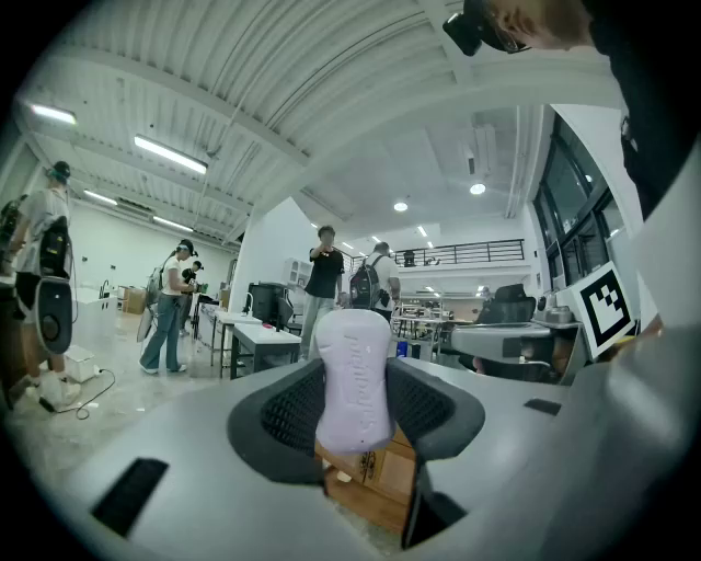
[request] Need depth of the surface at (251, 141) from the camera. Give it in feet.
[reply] 4.6 ft
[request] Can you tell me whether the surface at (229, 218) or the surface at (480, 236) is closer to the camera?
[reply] The surface at (229, 218)
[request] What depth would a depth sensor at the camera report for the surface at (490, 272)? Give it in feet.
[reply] 15.6 ft
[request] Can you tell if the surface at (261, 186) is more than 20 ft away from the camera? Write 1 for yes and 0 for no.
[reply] 0
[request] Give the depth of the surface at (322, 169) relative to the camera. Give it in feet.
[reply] 5.4 ft
